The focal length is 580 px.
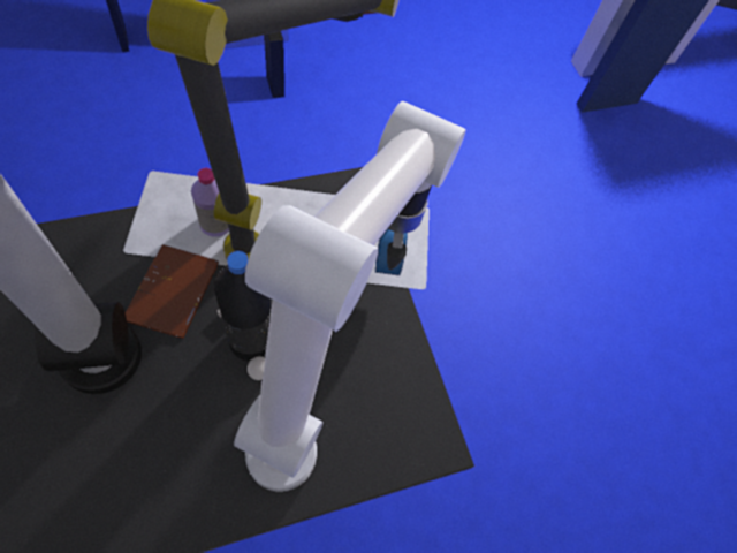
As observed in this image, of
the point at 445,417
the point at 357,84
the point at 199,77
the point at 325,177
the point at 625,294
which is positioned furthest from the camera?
the point at 357,84

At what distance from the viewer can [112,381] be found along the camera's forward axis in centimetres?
102.5

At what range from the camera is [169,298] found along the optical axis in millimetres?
1137

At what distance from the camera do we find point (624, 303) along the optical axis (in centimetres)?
229.4

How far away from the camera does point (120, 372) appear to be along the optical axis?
1.033 meters

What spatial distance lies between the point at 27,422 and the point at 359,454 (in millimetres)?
583

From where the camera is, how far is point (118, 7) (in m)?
2.532

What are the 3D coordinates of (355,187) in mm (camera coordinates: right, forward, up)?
(-15, 661, 102)

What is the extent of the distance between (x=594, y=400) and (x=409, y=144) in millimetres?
1642

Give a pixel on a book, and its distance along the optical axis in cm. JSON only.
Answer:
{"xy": [172, 290], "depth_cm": 114.5}

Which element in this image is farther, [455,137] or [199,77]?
[455,137]

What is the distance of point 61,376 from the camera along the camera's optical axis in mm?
1022

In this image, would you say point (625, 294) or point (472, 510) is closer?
point (472, 510)

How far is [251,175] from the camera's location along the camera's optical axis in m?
2.391

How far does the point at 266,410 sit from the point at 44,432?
1.615 feet

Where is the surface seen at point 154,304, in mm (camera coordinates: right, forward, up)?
(-415, 1128, -55)

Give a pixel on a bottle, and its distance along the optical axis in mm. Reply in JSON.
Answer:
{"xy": [242, 310], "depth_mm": 904}

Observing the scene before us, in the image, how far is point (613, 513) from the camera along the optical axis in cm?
190.7

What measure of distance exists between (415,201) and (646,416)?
1.602m
